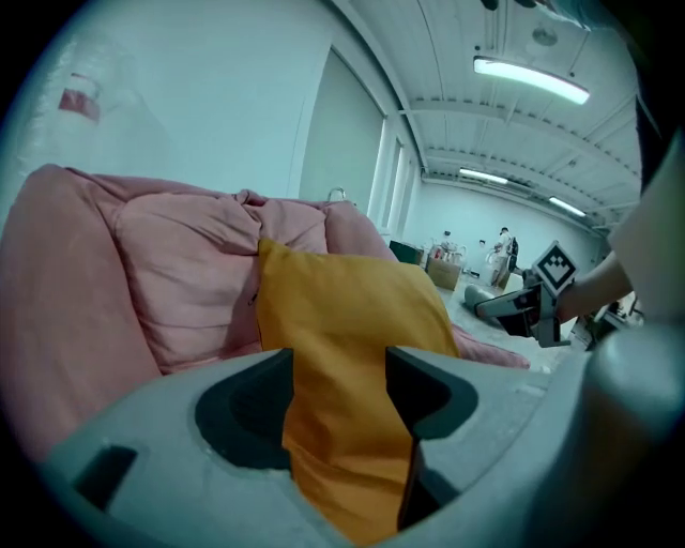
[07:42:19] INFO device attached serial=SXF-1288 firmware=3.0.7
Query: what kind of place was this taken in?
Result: it's a big indoor room with pale walls and a ribbed ceiling, a bit like a workshop or lab.
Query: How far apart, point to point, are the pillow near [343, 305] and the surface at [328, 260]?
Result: Looks like 0.07 meters.
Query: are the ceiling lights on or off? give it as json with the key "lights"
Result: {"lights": "on"}
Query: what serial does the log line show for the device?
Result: SXF-1288
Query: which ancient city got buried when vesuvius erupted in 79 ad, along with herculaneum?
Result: pompeii
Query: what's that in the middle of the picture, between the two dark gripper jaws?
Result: it's a yellow-orange piece of fabric that looks like a pillow.
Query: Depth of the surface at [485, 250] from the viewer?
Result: Roughly 3.99 meters.
